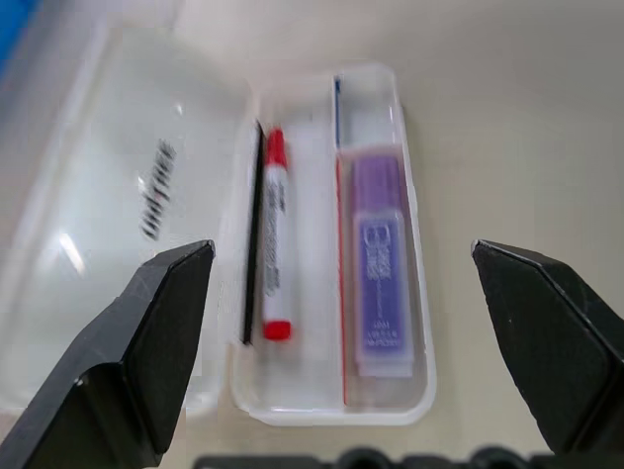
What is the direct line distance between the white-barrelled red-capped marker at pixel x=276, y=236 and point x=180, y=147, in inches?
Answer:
My estimate is 2.7 in.
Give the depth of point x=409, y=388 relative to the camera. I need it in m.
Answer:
Approximately 0.167 m.
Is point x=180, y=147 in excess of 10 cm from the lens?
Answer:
Yes.
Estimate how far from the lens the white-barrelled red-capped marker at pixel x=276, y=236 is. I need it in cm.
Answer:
About 20.7 cm.
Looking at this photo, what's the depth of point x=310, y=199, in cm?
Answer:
About 21.9 cm from the camera.
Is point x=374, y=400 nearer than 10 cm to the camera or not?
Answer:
No.
